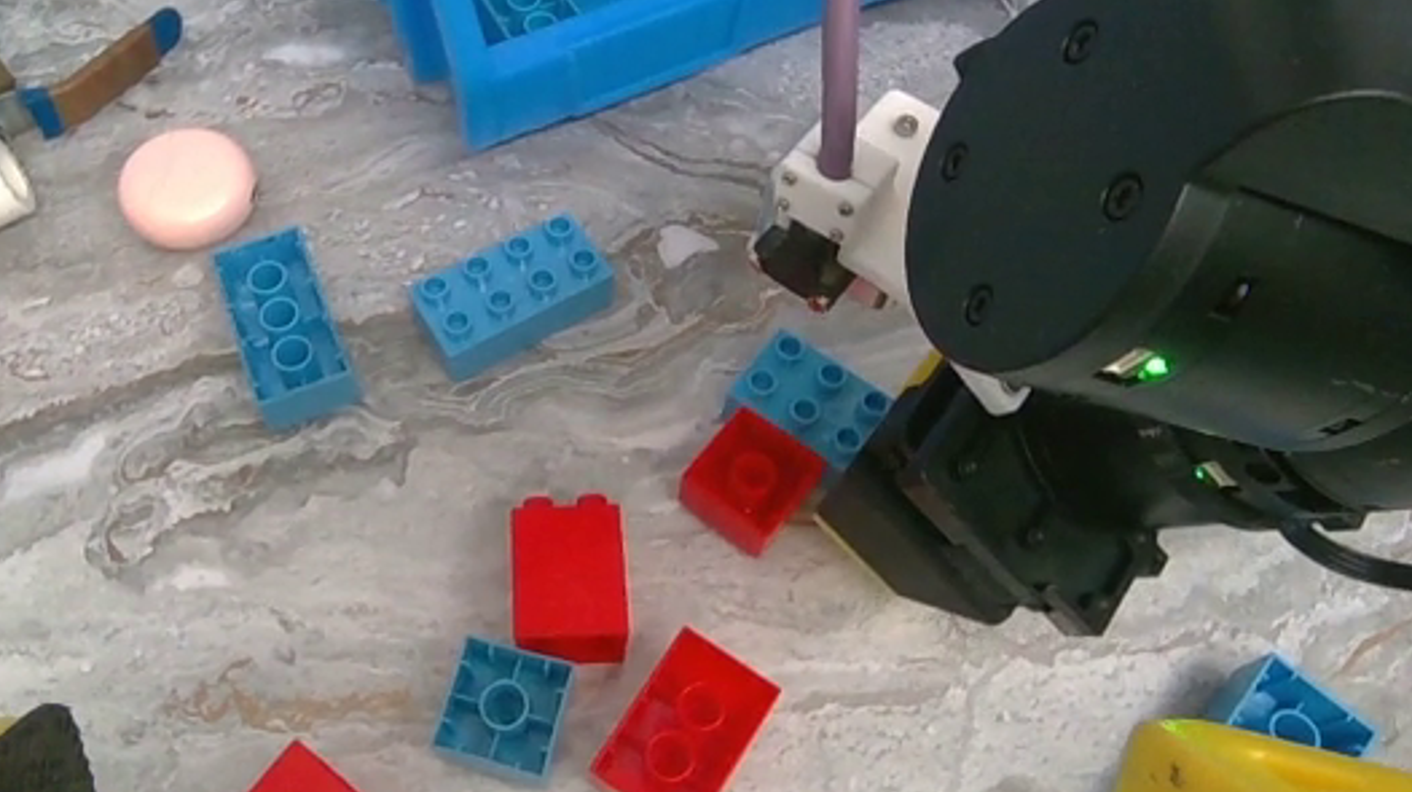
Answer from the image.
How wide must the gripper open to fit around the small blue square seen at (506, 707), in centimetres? ~3.2 cm
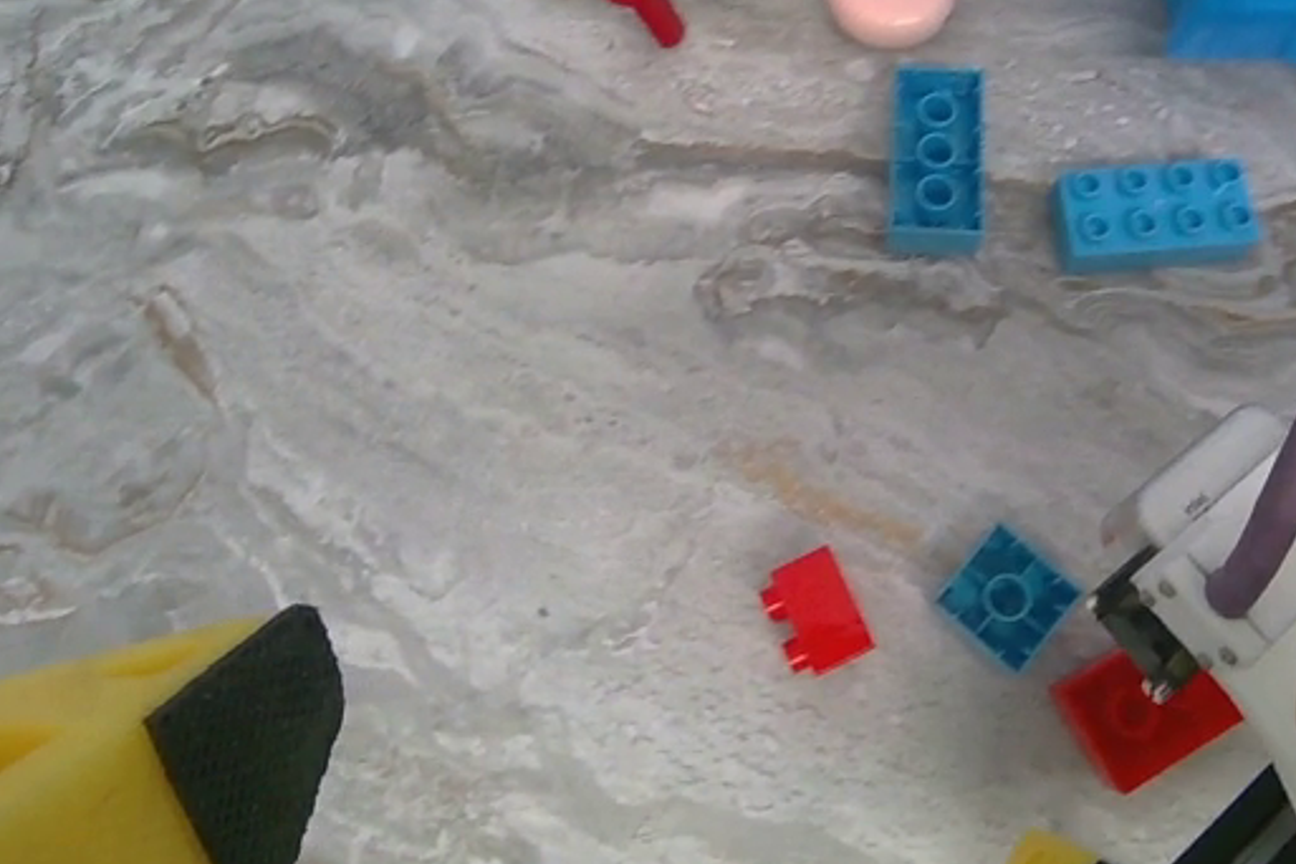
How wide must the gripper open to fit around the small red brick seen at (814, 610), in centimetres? ~2.0 cm
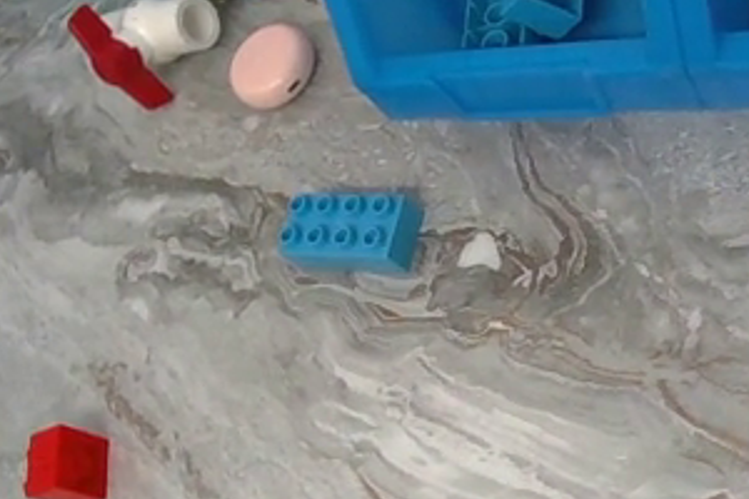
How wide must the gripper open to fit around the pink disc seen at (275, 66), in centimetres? ~5.1 cm
